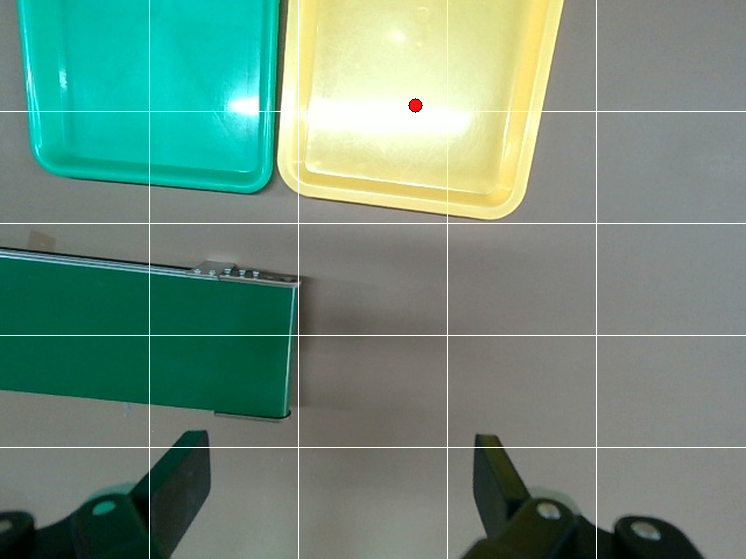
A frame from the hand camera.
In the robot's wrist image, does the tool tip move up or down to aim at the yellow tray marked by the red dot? Up
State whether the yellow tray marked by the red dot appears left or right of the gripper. Right
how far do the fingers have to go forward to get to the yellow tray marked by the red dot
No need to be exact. 35 cm
